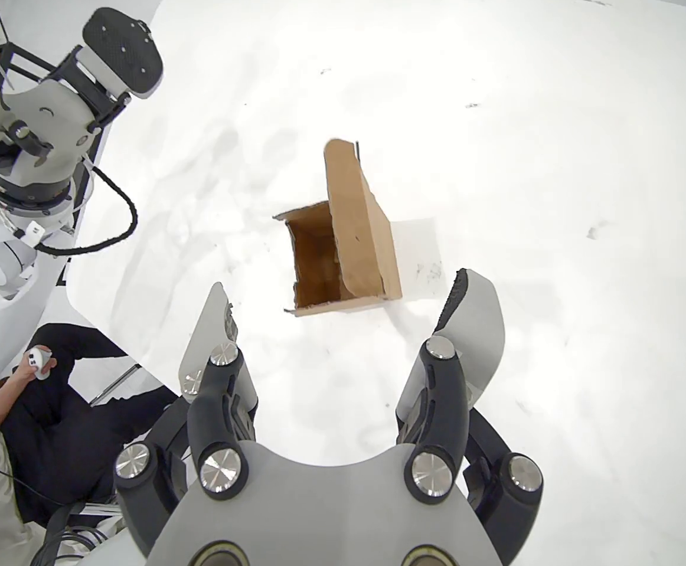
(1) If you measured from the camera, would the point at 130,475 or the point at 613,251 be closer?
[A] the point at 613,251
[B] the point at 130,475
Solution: [B] the point at 130,475
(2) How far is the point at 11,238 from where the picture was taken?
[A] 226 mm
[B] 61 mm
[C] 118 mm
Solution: [A] 226 mm
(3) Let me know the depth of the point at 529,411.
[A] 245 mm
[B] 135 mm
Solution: [A] 245 mm
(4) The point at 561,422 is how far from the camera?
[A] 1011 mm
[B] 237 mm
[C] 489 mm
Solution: [B] 237 mm
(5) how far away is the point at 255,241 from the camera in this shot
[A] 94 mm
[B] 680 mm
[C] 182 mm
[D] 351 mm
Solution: [D] 351 mm
